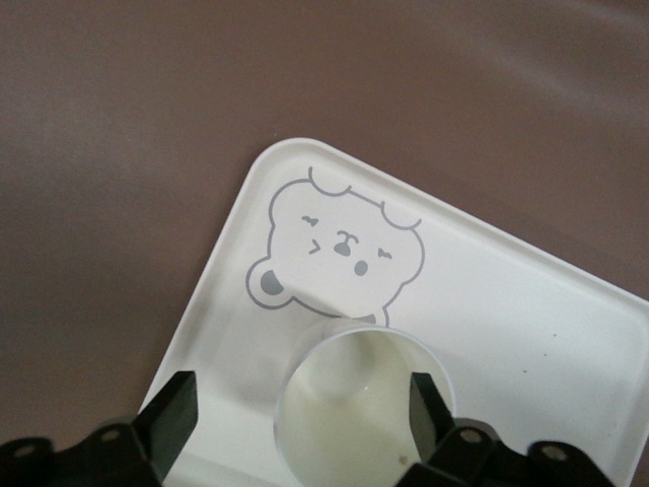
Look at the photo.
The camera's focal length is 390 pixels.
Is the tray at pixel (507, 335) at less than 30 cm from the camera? Yes
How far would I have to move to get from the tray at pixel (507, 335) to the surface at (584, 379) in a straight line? Estimated: 65 mm.
